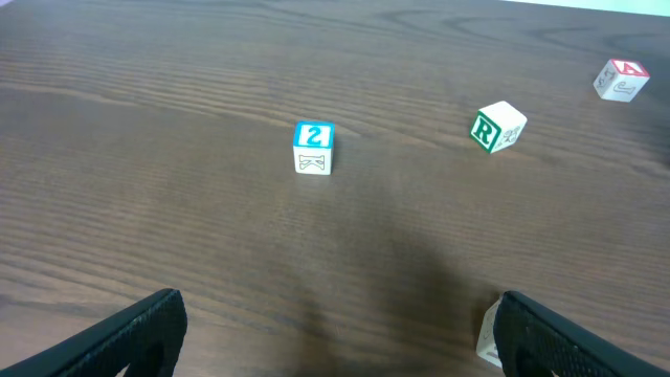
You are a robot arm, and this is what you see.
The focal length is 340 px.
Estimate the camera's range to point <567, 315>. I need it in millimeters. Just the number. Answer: 213
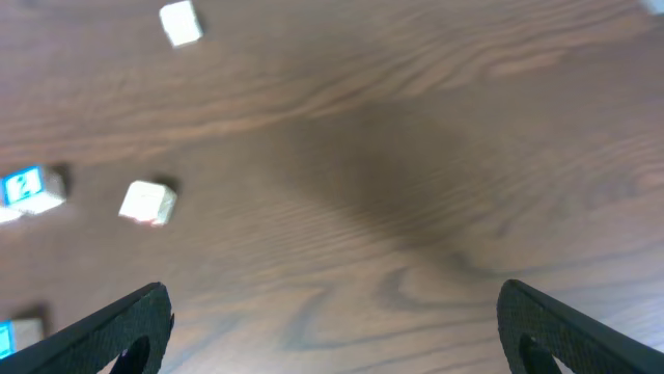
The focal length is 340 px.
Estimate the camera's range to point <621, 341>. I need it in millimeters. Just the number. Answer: 61
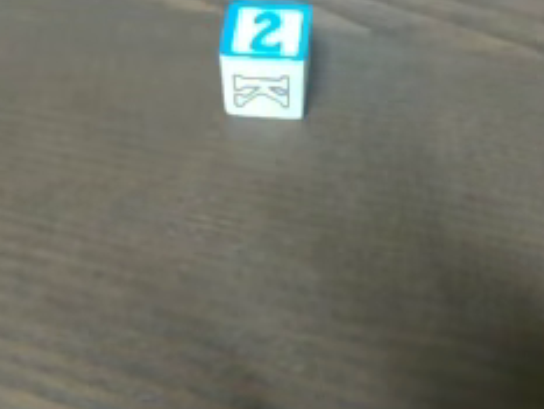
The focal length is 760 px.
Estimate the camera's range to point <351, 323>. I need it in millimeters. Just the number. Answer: 232
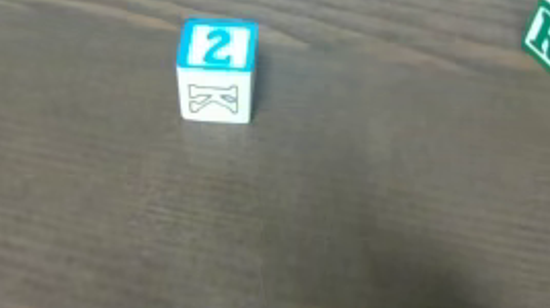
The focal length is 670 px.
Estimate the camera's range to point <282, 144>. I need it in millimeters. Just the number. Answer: 273
